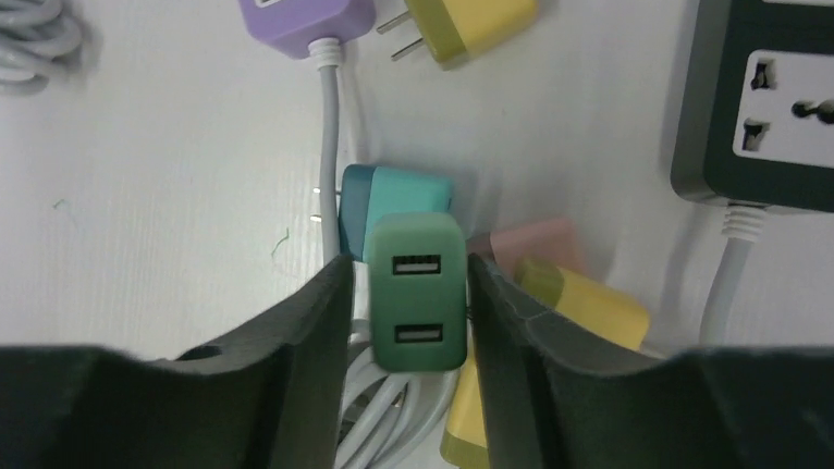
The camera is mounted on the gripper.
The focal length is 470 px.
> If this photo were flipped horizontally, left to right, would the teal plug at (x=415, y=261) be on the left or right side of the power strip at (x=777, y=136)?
Right
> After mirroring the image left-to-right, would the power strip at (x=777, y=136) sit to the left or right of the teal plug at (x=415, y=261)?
Left
